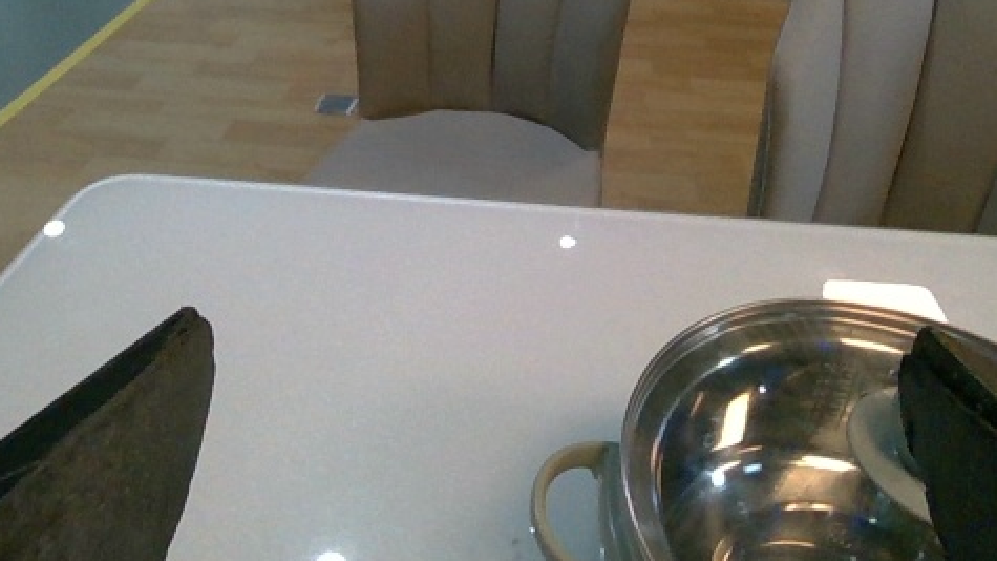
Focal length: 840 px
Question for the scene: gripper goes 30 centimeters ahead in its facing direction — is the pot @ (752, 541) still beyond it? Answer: No.
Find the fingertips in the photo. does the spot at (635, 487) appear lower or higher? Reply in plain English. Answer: In the photo, the spot at (635, 487) appears lower than the fingertips.
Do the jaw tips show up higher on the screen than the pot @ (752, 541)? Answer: Yes.
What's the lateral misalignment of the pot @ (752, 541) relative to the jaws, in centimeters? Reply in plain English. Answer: For the fingers to line up with the pot @ (752, 541), the hand should shift 12.9 centimeters to the right.
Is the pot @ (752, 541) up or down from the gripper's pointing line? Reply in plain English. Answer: In the gripper's frame, pointing straight at the pot @ (752, 541) requires the gripper to move down.
